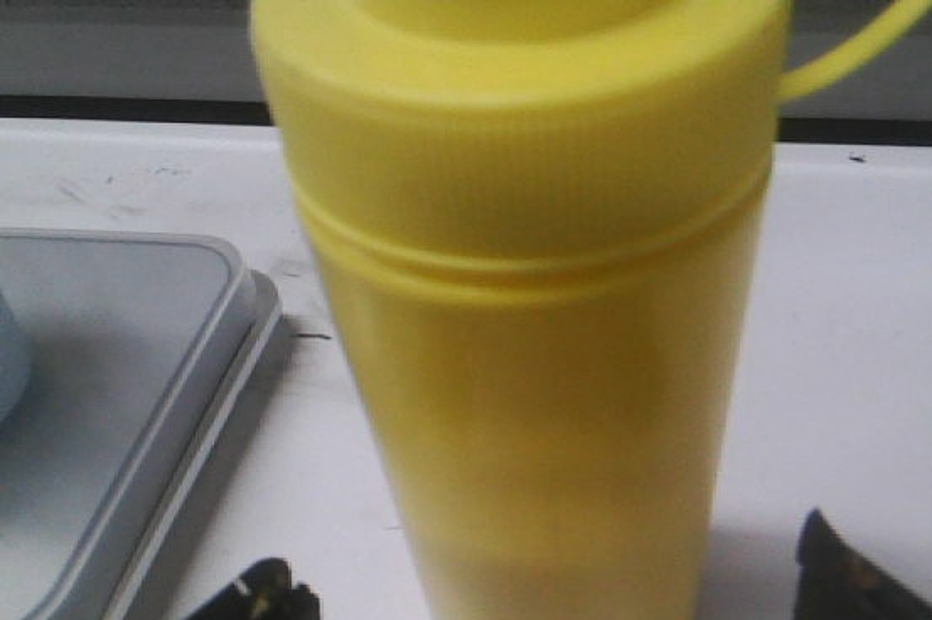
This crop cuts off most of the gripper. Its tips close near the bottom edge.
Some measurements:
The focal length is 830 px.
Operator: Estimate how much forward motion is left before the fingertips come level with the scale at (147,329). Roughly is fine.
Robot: about 14 cm
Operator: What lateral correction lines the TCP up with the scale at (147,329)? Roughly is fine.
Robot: left: 12 cm
